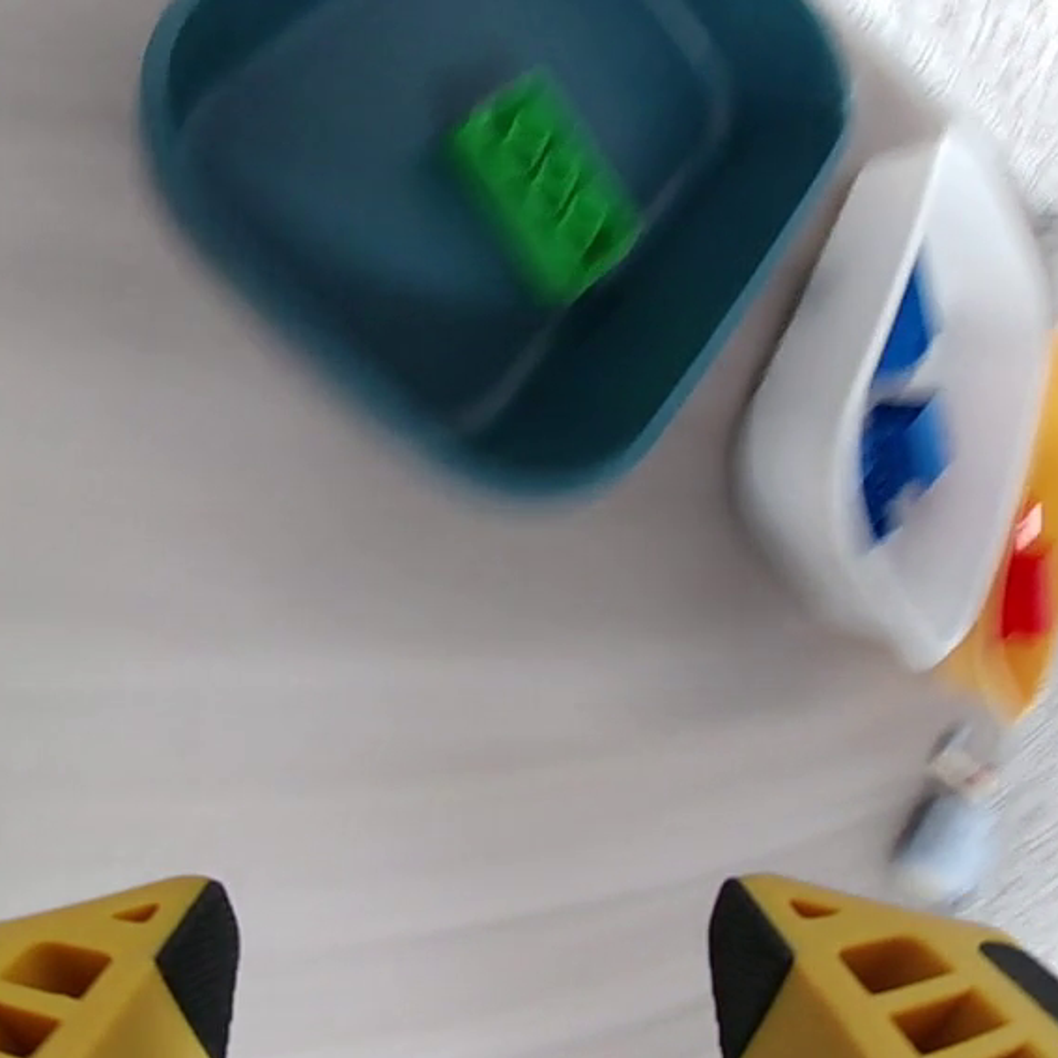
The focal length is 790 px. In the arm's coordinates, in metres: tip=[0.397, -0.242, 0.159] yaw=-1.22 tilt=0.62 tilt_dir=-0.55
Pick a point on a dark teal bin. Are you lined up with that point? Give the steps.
Dark teal bin: pixel (771, 208)
Going straight down, the gripper lands at: (202, 669)
Offset right in the picture ≈ 0.169 m
Offset up in the picture ≈ 0.149 m
Picture right, in the arm's axes = (cos(yaw), sin(yaw)) = (cos(-1.22), sin(-1.22)) = (0.344, -0.939)
Picture up, in the arm's axes = (-sin(yaw), cos(yaw)) = (0.939, 0.344)
Move = offset right × picture right + offset up × picture up = 0.169 × (0.344, -0.939) + 0.149 × (0.939, 0.344) = (0.198, -0.107) m
Target = tip + move = (0.397, -0.242) + (0.198, -0.107) = (0.595, -0.349) m
Distance to move = √(0.198² + (-0.107)²) = 0.225 m
Lined up (within 0.02 m)? 0.225 ≥ 0.02, so no
